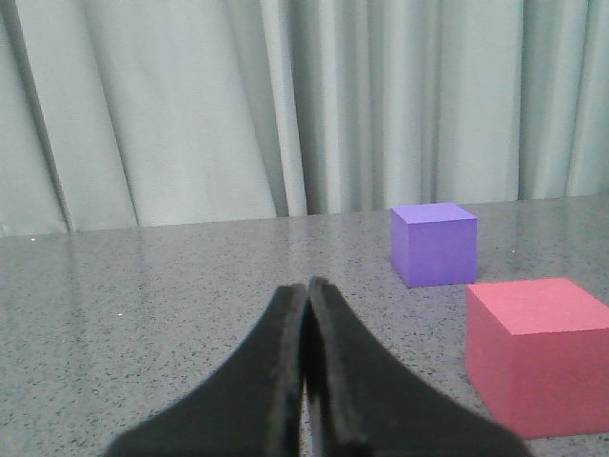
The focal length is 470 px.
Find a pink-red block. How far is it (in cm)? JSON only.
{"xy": [538, 332], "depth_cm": 22.1}
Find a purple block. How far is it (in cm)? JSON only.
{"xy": [434, 252], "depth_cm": 40.7}
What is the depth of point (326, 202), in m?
0.698
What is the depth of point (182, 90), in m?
0.631
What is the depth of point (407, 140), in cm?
65.6
